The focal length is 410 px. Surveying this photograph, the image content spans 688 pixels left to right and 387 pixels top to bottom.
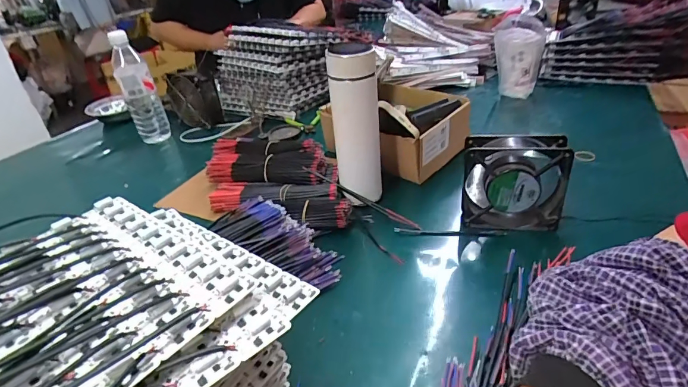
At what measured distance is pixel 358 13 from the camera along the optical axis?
6.416ft

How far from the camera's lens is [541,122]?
2.794 feet

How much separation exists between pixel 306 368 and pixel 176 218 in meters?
0.185

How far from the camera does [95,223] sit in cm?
34.1

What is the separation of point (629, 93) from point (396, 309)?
80.7cm

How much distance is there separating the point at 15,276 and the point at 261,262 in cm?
16.8

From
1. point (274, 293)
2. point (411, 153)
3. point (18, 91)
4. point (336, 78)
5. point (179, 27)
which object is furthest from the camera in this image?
point (18, 91)

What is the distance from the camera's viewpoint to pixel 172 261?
0.290m

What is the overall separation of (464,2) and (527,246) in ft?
3.886

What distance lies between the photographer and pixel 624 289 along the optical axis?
30.2 cm

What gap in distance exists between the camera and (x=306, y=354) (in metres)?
0.403

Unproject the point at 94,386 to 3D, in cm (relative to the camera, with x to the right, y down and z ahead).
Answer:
(-12.8, 9.9, 21.2)

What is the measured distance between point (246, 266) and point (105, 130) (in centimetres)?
81.2

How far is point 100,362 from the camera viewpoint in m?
0.224

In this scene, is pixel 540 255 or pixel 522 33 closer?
pixel 540 255

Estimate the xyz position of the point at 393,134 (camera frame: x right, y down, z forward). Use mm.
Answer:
(76, -90, 617)

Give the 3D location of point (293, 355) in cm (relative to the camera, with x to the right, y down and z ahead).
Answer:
(-4.9, 15.9, 40.0)

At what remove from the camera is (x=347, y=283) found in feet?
1.571

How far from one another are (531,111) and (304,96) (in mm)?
514

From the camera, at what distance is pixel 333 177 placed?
25.72 inches

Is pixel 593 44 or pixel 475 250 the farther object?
pixel 593 44

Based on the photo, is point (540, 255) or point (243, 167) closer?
point (540, 255)

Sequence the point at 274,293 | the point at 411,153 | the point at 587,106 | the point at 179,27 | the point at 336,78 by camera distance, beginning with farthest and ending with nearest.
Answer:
the point at 179,27 > the point at 587,106 > the point at 411,153 > the point at 336,78 > the point at 274,293
